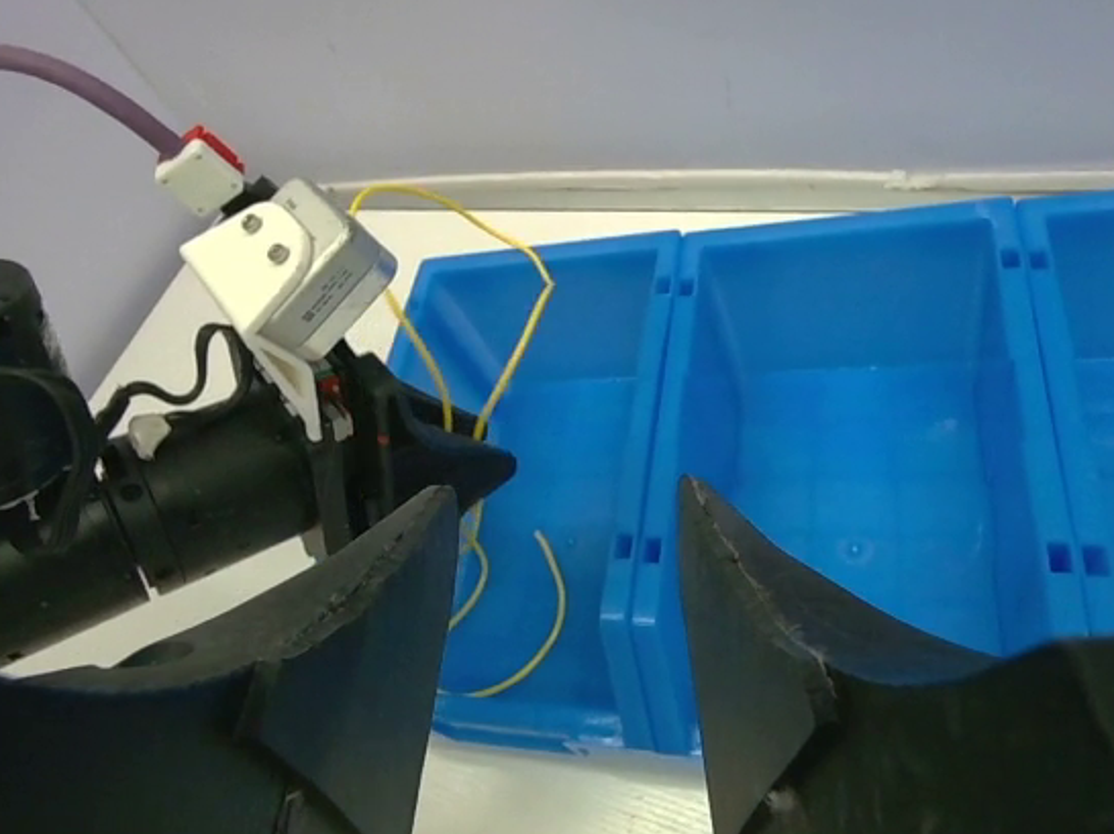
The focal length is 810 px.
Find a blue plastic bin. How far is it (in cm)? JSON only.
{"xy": [855, 392], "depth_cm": 44.9}
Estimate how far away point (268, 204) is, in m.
0.234
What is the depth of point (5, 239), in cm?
61.2
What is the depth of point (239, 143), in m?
0.749
